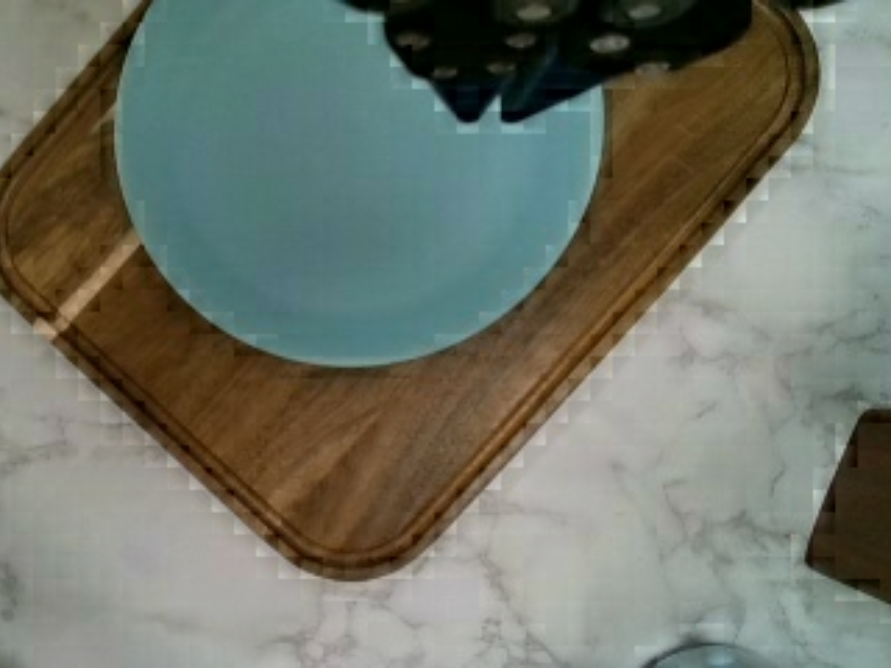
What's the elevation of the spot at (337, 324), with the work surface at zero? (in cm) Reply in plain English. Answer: Its height is 2.4 centimeters.
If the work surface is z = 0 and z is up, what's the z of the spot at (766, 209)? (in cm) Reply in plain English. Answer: It's 0.0 centimeters up.
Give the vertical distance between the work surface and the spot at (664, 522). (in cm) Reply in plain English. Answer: It's 0.0 centimeters up.
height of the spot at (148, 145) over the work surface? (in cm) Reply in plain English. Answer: Its height is 2.8 centimeters.
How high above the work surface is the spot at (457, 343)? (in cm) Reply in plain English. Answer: Its height is 3.4 centimeters.
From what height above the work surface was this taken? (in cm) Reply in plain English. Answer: The camera is at 47.1 centimeters.
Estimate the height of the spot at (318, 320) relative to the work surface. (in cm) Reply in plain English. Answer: Its height is 2.4 centimeters.
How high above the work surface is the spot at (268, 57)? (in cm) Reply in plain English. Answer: It's 2.0 centimeters up.
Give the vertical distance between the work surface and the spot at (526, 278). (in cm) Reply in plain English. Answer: Its height is 3.3 centimeters.
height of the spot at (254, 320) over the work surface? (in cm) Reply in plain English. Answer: It's 2.8 centimeters up.
